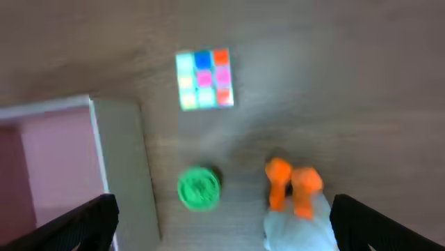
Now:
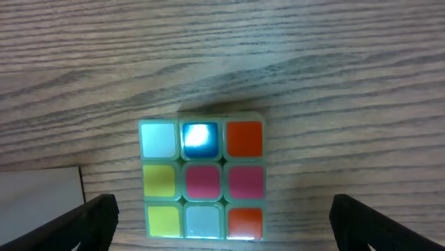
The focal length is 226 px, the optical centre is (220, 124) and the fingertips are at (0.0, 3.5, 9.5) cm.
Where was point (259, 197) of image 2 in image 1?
[228, 84]
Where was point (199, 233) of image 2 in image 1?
[204, 103]
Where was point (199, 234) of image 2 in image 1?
[204, 104]
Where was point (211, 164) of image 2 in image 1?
[208, 70]
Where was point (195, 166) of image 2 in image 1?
[201, 72]
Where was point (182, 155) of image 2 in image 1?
[195, 68]
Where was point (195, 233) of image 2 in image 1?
[203, 103]
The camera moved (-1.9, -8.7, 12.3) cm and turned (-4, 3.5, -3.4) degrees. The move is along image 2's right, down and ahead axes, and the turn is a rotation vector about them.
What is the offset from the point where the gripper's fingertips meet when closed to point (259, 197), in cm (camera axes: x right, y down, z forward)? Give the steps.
In image 1: (228, 84)
Lens distortion: small
Corrected for the turn = (228, 84) rotated by (4, -3.5, 3.4) degrees = (217, 68)
Shift in y = 68 - 197 = -129 px
Pixels from centre = 68 - 124 = -56 px
Depth = (focal length * move down - pixels from centre * move ahead) / shift = (226 * (-8.7) - (-56) * 12.3) / (-129) = (-1966.2 - (-688.8)) / (-129) = -1277.4 / (-129) = 9.9 cm
Right of the camera = (x - centre x) * depth / focal length = (259 - 220) * 9.9 / 226 = 1.7 cm
Down from the camera = (y - centre y) * depth / focal length = (197 - 124) * 9.9 / 226 = 3.2 cm
Offset = (right, down, depth) - fingertips = (1.7, 3.2, 9.9) - (0.0, 3.5, 9.5) = (1.7, -0.3, 0.4) cm
Between the fingers? maybe
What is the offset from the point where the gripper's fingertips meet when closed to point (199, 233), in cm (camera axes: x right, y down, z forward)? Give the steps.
In image 1: (204, 103)
Lens distortion: small
Corrected for the turn = (204, 103) rotated by (4, -3.5, 3.4) degrees = (192, 85)
Shift in y = 85 - 233 = -148 px
Pixels from centre = 85 - 124 = -39 px
Depth = (focal length * move down - pixels from centre * move ahead) / shift = (226 * (-8.7) - (-39) * 12.3) / (-148) = (-1966.2 - (-479.7)) / (-148) = -1486.5 / (-148) = 10.0 cm
Right of the camera = (x - centre x) * depth / focal length = (199 - 220) * 10.0 / 226 = -0.9 cm
Down from the camera = (y - centre y) * depth / focal length = (233 - 124) * 10.0 / 226 = 4.8 cm
Offset = (right, down, depth) - fingertips = (-0.9, 4.8, 10.0) - (0.0, 3.5, 9.5) = (-0.9, 1.3, 0.5) cm
Between the fingers? maybe
